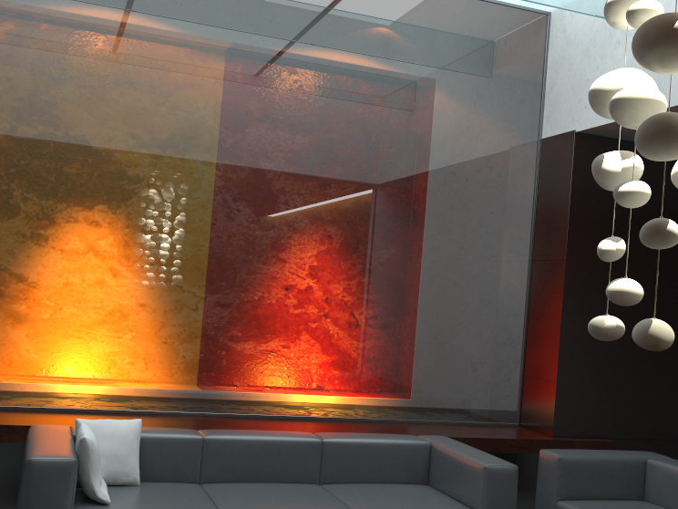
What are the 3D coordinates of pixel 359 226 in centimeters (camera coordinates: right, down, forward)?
(16, -22, 631)

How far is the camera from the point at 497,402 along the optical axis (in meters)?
6.71

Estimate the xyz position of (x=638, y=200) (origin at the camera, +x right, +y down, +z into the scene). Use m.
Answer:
(0.63, -0.11, 1.74)

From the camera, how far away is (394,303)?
6.40 metres

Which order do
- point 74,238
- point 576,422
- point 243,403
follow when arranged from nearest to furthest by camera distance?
point 74,238 → point 243,403 → point 576,422

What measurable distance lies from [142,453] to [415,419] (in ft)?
8.27

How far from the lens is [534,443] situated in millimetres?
6152

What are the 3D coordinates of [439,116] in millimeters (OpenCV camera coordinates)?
(811, -1113, 6576)

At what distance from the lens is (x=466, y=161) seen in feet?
21.8

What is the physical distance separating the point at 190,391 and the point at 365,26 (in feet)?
10.2

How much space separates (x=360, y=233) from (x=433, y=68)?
148 centimetres

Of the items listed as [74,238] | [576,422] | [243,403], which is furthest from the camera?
[576,422]

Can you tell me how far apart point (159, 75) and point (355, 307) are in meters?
2.27

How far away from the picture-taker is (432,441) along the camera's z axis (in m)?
5.30

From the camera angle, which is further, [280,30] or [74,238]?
[280,30]

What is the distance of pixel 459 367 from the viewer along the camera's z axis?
6592 mm

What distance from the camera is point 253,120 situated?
6037 mm

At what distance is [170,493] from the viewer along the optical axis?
4.41m

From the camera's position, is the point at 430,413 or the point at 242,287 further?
the point at 430,413

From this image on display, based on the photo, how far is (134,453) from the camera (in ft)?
14.8

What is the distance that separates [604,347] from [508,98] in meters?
2.17

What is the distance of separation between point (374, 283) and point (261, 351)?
1.04m
